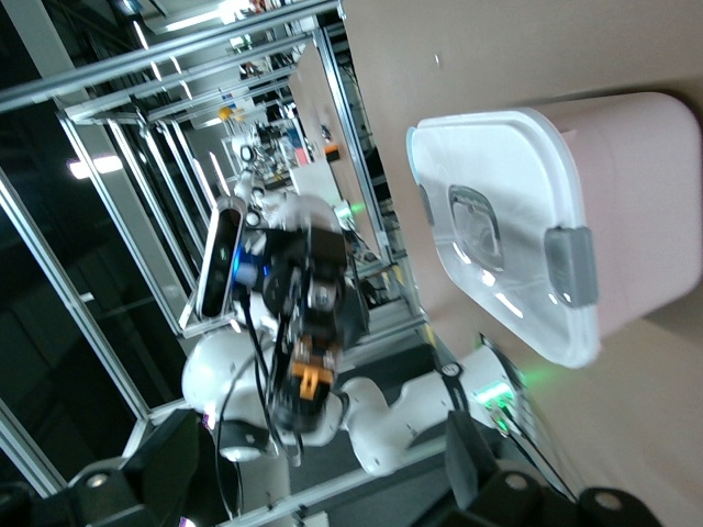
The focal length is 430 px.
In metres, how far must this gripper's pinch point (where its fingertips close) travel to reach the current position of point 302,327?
0.142

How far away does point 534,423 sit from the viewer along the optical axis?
0.925 metres

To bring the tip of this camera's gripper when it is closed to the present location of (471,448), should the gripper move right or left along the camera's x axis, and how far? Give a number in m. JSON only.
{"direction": "right", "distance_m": 0.044}

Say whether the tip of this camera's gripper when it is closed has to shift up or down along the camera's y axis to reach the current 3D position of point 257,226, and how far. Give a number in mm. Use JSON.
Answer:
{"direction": "up", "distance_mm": 95}

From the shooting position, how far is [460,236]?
0.513m

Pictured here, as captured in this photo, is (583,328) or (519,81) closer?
(583,328)

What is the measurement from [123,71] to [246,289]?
1217mm

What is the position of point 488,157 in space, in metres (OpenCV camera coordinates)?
(0.119, -0.096, 0.377)

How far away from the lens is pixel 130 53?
125.8cm

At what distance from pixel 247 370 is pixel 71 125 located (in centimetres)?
194.8

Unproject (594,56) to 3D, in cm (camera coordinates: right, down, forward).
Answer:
(24.0, -20.8, 42.0)

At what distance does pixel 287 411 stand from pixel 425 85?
2.475 feet

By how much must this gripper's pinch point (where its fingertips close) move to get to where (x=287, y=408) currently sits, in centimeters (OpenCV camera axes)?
(-4.0, 4.9, 15.8)

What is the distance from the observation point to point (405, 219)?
1.449m

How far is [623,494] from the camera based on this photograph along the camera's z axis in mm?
96

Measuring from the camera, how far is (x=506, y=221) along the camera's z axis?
38.4 centimetres

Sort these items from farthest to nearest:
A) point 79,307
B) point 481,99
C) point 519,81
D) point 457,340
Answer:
point 79,307 > point 457,340 > point 481,99 > point 519,81

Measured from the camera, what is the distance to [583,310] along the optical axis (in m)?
0.329

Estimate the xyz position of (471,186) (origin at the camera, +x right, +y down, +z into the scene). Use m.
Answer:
(0.119, -0.080, 0.432)

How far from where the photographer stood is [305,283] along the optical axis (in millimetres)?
309

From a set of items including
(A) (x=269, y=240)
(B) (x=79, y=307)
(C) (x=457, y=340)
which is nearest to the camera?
(A) (x=269, y=240)

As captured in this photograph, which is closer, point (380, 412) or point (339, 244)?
point (339, 244)

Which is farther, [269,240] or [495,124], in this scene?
[269,240]

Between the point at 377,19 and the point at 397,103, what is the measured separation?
0.659 feet

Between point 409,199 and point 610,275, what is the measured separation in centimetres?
101.7

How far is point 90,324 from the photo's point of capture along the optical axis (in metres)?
1.477

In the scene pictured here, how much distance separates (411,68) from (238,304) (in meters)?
0.727
